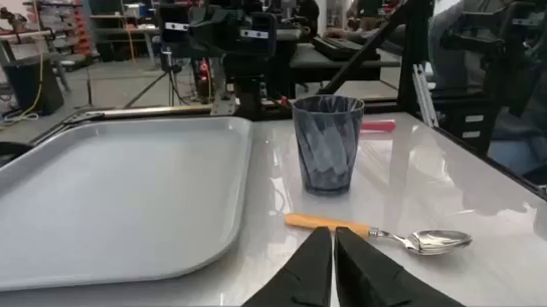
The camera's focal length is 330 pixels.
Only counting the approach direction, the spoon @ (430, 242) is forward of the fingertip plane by 15.5 cm.
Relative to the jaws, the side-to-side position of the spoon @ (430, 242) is 10.2 cm to the right.
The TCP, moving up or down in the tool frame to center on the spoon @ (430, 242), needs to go 9.1 cm down.
